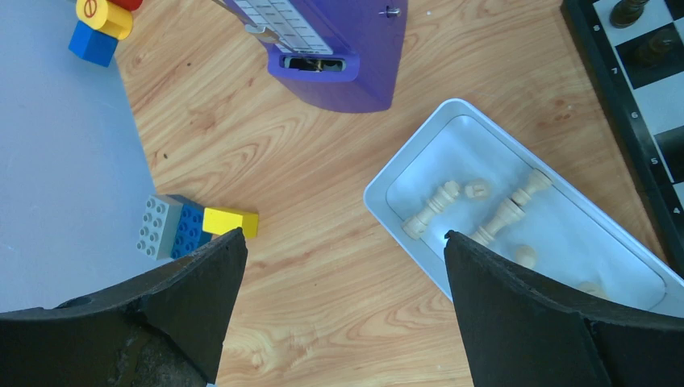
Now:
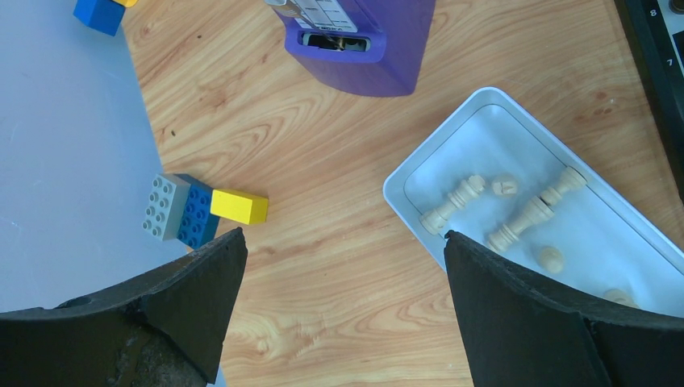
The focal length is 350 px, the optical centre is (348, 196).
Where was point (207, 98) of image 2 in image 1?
[197, 122]
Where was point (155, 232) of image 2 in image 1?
[149, 252]
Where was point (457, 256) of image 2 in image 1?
on the gripper
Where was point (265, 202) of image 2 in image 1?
[255, 218]
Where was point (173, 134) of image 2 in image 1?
[166, 157]
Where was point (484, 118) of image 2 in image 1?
[456, 128]
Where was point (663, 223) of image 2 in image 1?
[624, 217]
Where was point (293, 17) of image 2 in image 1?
[273, 43]
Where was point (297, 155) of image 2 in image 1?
[284, 171]
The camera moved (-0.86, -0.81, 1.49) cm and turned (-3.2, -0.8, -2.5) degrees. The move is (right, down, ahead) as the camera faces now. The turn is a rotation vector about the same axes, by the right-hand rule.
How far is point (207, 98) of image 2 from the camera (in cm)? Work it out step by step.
Same point in image 1: (197, 122)
Lens distortion: small
Without the rotation = (197, 122) rotated by (3.2, 0.8, 2.5) degrees = (205, 95)
Disparity in y = 95 - 98 = -3 px, too small to triangulate
Depth by eye ≈ 37.5 cm
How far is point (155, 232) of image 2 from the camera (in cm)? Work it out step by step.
Same point in image 1: (149, 252)
Lens distortion: small
Without the rotation = (149, 252) rotated by (3.2, 0.8, 2.5) degrees = (155, 223)
Disparity in y = 223 - 232 = -9 px, too small to triangulate
Depth by eye ≈ 36.2 cm
